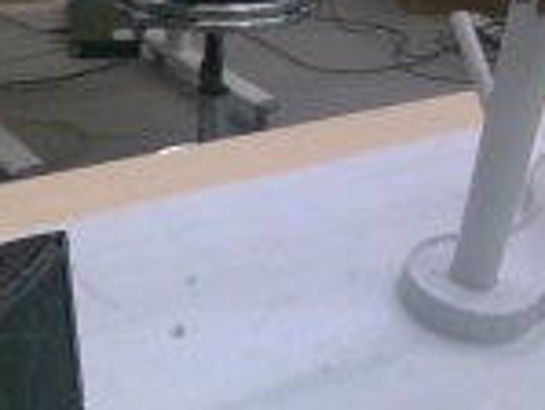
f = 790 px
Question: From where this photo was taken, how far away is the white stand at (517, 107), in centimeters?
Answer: approximately 28.5 centimeters

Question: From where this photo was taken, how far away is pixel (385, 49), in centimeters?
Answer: approximately 225.6 centimeters

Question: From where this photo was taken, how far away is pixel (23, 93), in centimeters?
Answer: approximately 183.8 centimeters

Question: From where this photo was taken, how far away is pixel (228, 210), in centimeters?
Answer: approximately 38.1 centimeters

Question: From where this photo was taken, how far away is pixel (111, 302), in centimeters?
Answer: approximately 31.7 centimeters

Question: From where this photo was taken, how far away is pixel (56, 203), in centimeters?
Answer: approximately 38.1 centimeters

